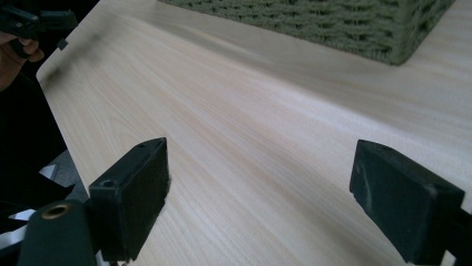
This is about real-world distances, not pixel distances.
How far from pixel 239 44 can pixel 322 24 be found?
0.092 meters

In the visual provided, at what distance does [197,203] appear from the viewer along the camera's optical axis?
0.629 feet

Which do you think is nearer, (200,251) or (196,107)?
(200,251)

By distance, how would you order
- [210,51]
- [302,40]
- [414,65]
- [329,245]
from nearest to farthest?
[329,245] < [414,65] < [302,40] < [210,51]

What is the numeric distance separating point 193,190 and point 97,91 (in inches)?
9.82

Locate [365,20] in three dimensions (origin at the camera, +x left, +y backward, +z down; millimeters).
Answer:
(-82, -150, -71)

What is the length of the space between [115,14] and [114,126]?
0.908ft

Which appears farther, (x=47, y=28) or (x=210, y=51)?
(x=47, y=28)

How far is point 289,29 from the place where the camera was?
21.1 centimetres

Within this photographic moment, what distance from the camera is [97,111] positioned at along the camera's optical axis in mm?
325

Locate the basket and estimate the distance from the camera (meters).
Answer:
(334,21), 0.169 meters

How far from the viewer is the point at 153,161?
8.2 cm

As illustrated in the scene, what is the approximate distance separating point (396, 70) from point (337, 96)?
0.040 metres

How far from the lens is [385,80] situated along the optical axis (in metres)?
0.163

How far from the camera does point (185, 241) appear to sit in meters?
0.182

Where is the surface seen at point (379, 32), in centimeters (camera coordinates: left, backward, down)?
(-9.1, -15.1, -6.4)

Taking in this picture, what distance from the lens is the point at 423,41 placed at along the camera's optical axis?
16.3 cm

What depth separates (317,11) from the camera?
0.172 metres
